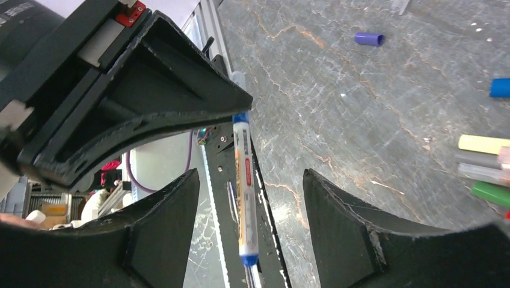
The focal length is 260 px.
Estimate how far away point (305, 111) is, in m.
0.353
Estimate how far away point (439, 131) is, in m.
0.236
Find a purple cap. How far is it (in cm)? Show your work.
Location: (365, 38)
Opposite edges: (354, 37), (383, 40)
Size in the image = √((383 − 354)² + (40 − 37)²) = 29 px
True size ≈ 3.2 cm
Depth = focal length × true size ÷ size in the image = 260 × 3.2 ÷ 29 = 28.7 cm
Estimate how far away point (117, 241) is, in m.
0.060
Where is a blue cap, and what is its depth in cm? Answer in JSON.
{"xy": [500, 86], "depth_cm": 20.2}
